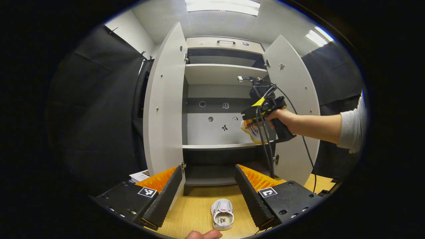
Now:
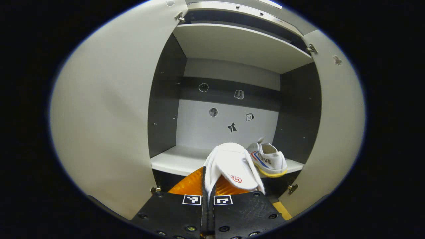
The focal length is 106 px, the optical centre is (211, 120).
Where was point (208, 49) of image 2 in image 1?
[202, 79]
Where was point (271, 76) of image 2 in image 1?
[244, 89]
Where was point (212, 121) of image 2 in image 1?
[210, 125]
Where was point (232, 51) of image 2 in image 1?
[217, 79]
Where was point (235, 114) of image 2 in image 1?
[225, 118]
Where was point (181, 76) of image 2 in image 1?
[187, 98]
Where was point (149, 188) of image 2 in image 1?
[180, 163]
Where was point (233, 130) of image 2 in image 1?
[226, 129]
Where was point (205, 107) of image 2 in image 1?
[205, 116]
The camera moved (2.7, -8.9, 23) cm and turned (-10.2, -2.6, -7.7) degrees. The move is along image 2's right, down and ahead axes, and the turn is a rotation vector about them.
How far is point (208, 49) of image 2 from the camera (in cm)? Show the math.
Same point in image 1: (202, 79)
Lens distortion: too large to triangulate
Depth by eye: about 32.0 cm
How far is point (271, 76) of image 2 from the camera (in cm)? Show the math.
Same point in image 1: (244, 89)
Lens distortion: too large to triangulate
Depth by eye: about 38.2 cm
